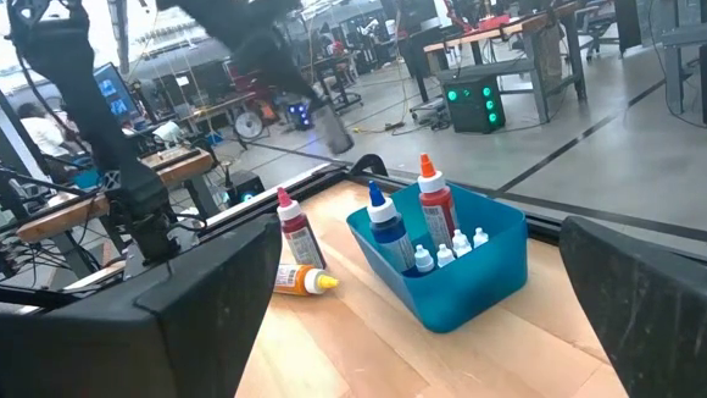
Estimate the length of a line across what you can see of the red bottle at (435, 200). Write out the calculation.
Real span ≈ 3.0 cm
Edge pixels: (422, 204), (451, 196)
Span in the image = sqrt((451 - 422)^2 + (204 - 196)^2) = 30 px
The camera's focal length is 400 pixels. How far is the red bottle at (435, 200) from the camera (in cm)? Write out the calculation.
Distance from the camera = focal length * real span / span in the image = 400 * 3.0 / 30 = 40.0 cm
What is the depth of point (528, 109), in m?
3.504
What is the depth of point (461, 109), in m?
3.381
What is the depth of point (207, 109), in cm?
399.6
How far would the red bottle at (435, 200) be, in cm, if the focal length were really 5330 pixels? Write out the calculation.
Distance from the camera = focal length * real span / span in the image = 5330 * 3.0 / 30 = 533.0 cm
